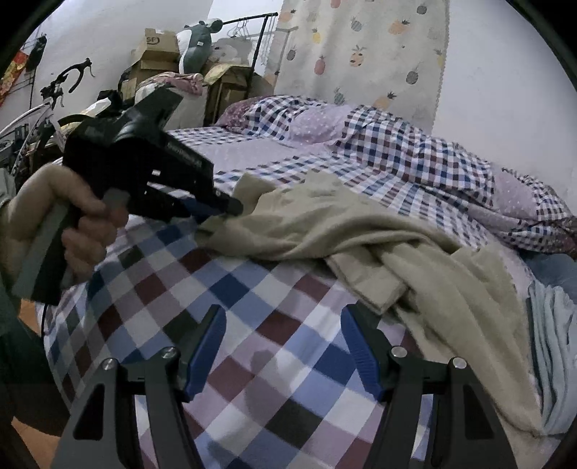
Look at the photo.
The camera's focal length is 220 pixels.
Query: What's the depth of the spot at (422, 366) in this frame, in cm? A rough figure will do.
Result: Depth: 6 cm.
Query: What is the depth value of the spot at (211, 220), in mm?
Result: About 219 mm.
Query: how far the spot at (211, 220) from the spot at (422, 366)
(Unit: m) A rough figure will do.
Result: Best guess: 0.21 m.
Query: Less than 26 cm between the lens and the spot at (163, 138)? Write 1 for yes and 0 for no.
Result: 1
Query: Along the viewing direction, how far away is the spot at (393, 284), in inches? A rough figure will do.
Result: 7 in from the camera.
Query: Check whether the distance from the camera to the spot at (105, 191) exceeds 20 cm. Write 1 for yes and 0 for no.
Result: 0
